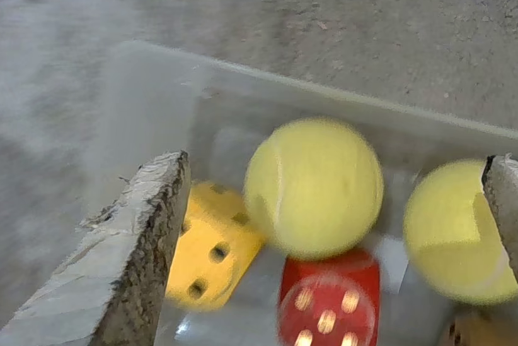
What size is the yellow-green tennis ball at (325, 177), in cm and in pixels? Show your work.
True size ~ 6.2 cm
Edges: (265, 235), (365, 140)
Size in pixels = sqrt((365 - 265)**2 + (235 - 140)**2) = 138 px
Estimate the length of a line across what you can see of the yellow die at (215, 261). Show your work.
True size ~ 6.2 cm
Edges: (203, 310), (234, 190)
Size in pixels = sqrt((234 - 203)**2 + (310 - 190)**2) = 124 px
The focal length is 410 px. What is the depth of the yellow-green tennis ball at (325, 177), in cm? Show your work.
Depth = focal length * true size / size in pixels = 410 * 6.2 / 138 = 18.4 cm
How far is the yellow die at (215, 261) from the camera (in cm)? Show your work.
Depth = focal length * true size / size in pixels = 410 * 6.2 / 124 = 20.5 cm
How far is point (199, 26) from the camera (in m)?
0.227
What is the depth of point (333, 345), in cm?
18.6
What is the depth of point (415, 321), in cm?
23.2
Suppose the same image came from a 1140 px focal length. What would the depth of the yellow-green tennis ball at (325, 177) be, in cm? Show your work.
Depth = focal length * true size / size in pixels = 1140 * 6.2 / 138 = 51.2 cm
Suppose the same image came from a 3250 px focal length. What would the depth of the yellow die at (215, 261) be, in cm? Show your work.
Depth = focal length * true size / size in pixels = 3250 * 6.2 / 124 = 162.5 cm
